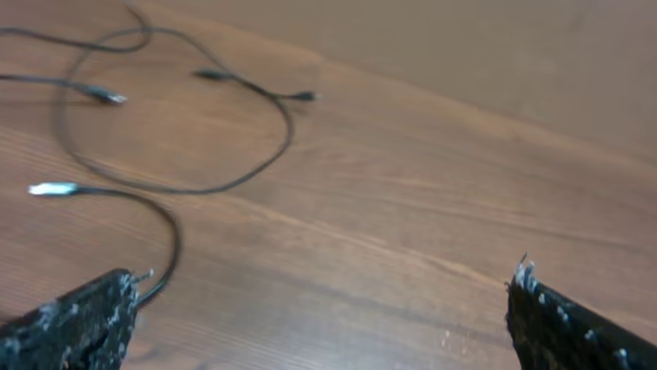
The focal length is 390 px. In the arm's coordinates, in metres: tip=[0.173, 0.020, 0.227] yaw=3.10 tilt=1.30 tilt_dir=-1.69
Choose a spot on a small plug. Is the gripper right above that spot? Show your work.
Small plug: at (49, 188)
Where the gripper would land: below the image
Offset right in the image ≈ -0.205 m
Offset up in the image ≈ 0.196 m
Image right, in the arm's axes = (cos(yaw), sin(yaw)) = (cos(3.10), sin(3.10)) = (-0.999, 0.042)
Image up, in the arm's axes = (-sin(yaw), cos(yaw)) = (-0.042, -0.999)
Move = offset right * image right + offset up * image up = -0.205 * (-0.999, 0.042) + 0.196 * (-0.042, -0.999) = (0.197, -0.204) m
Target = tip + move = (0.173, 0.020) + (0.197, -0.204) = (0.370, -0.184) m
Length of the move = sqrt(0.197^2 + (-0.204)^2) = 0.284 m
Lined up (within 0.02 m)? 0.284 >= 0.02, so no
